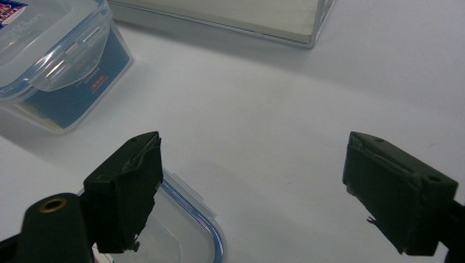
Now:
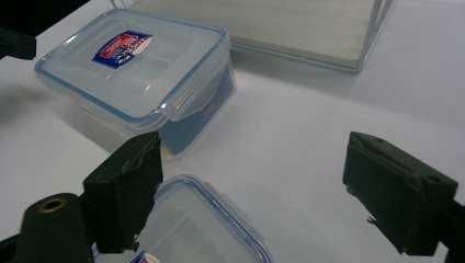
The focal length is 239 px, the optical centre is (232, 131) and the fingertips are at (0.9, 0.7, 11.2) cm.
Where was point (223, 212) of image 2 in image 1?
[171, 191]
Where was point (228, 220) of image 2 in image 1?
[177, 199]
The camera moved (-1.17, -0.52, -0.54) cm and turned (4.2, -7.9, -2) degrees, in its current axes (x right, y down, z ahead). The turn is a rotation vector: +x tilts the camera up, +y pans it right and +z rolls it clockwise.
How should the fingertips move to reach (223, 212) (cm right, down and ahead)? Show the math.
Same point in image 1: (171, 191)
Lens distortion: small
Corrected for the turn = (171, 191) rotated by (-4.2, 7.9, 2) degrees = (202, 207)
Disparity in x = 202 - 223 = -21 px
Pixels from centre = 202 - 232 = -30 px
Depth = (focal length × move right - pixels from centre × move ahead) / disparity = (239 × (-1.17) - (-30) × (-0.54)) / (-21) = (-279.63 - 16.2) / (-21) = -295.83 / (-21) = 14.1 cm
Right of the camera = (x - centre x) × depth / focal length = (223 - 232) × 14.1 / 239 = -0.5 cm
Down from the camera = (y - centre y) × depth / focal length = (212 - 131) × 14.1 / 239 = 4.8 cm
From the fingertips = (right, down, depth) - fingertips = (-0.5, 4.8, 14.1) - (0.9, 0.7, 11.2) = (-1.4, 4.1, 2.9) cm
Between the fingers? no
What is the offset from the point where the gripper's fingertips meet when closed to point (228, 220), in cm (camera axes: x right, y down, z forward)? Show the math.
Same point in image 1: (177, 199)
Lens distortion: small
Corrected for the turn = (177, 199) rotated by (-4.2, 7.9, 2) degrees = (207, 215)
Disparity in x = 207 - 228 = -21 px
Pixels from centre = 207 - 232 = -25 px
Depth = (focal length × move right - pixels from centre × move ahead) / disparity = (239 × (-1.17) - (-25) × (-0.54)) / (-21) = (-279.63 - 13.5) / (-21) = -293.13 / (-21) = 14.0 cm
Right of the camera = (x - centre x) × depth / focal length = (228 - 232) × 14.0 / 239 = -0.2 cm
Down from the camera = (y - centre y) × depth / focal length = (220 - 131) × 14.0 / 239 = 5.2 cm
From the fingertips = (right, down, depth) - fingertips = (-0.2, 5.2, 14.0) - (0.9, 0.7, 11.2) = (-1.1, 4.5, 2.8) cm
Between the fingers? no
